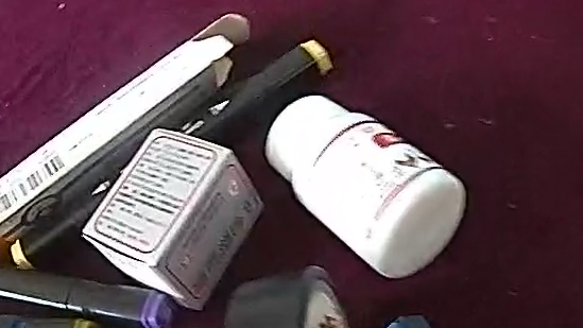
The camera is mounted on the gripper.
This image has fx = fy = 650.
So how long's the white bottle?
~6.7 centimetres
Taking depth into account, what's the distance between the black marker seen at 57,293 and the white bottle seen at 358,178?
~11.5 centimetres
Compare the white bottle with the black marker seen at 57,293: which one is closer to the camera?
the white bottle
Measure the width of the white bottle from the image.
~3.3 centimetres
